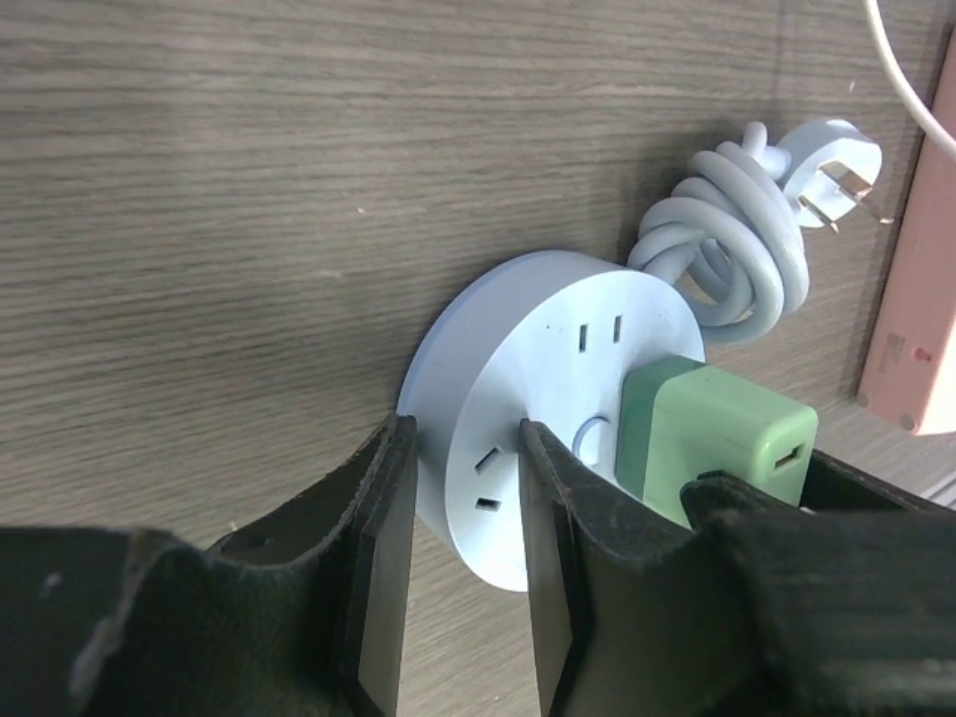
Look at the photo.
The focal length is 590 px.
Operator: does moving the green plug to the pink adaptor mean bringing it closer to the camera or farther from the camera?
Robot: Farther
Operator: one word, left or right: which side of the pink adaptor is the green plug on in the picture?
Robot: Left
